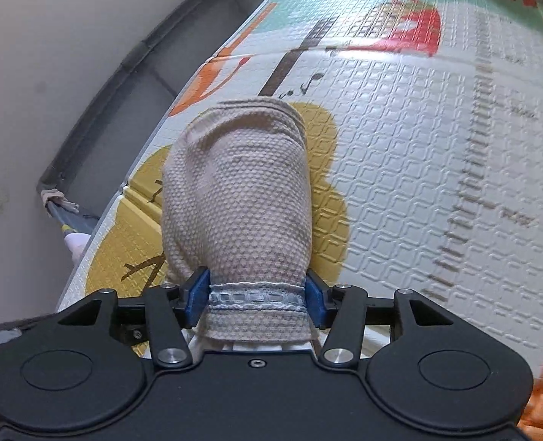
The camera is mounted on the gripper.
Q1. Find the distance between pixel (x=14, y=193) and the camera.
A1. Its depth is about 809 mm.

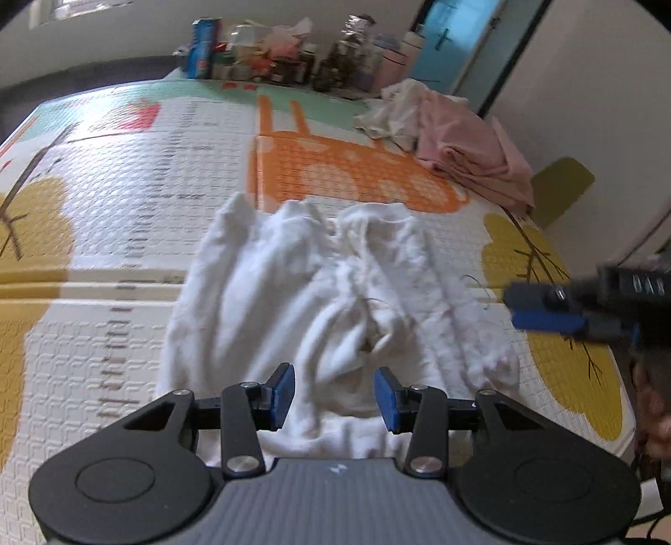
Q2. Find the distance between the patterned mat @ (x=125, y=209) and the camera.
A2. Its depth is about 266 mm.

